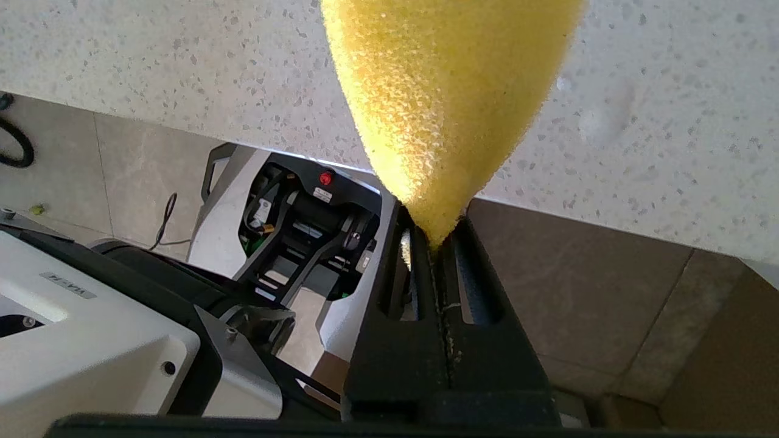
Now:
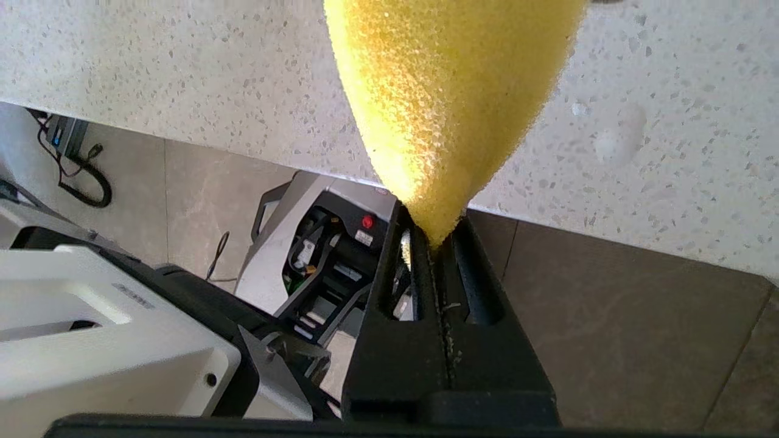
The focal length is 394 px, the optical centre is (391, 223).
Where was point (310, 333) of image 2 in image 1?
[272, 294]
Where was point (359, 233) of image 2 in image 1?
[317, 190]
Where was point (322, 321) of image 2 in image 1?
[284, 281]
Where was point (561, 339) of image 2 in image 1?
[517, 284]
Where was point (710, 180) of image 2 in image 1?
[693, 162]
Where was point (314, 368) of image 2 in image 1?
[278, 331]
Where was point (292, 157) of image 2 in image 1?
[240, 133]
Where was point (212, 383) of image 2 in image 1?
[170, 371]
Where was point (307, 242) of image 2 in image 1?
[262, 200]
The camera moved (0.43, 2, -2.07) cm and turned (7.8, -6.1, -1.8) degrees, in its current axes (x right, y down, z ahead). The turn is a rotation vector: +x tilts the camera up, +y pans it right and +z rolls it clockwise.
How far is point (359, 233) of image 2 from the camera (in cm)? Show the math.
Same point in image 1: (317, 190)
Lens distortion: small
Without the rotation = (317, 190) rotated by (-7.8, 6.1, 1.8) degrees = (360, 242)
Shift in y = 242 − 233 = 9 px, too small to triangulate
Estimated depth ≈ 94.9 cm
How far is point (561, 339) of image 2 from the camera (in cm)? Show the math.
Same point in image 1: (517, 284)
Lens distortion: small
Without the rotation = (517, 284) rotated by (-7.8, 6.1, 1.8) degrees = (567, 349)
Shift in y = 349 − 339 = 10 px
Pixels from centre = 349 − 223 = 126 px
Depth = (focal length × move down − pixels from centre × move ahead) / shift = (394 × 2 − 126 × (-2.07)) / 10 = (788 − (-260.82)) / 10 = 1048.82 / 10 = 104.9 cm
